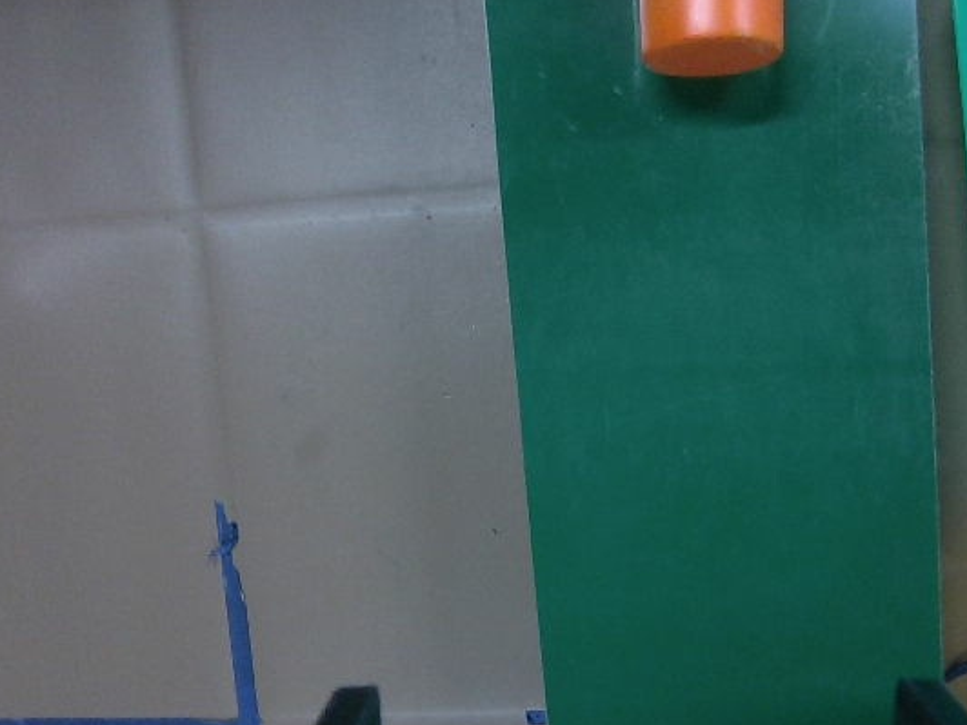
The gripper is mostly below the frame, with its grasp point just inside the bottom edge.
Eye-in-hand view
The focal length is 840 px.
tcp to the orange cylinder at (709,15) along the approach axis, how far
Around 0.115 m forward.

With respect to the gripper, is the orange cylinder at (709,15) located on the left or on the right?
Right for the orange cylinder at (709,15).

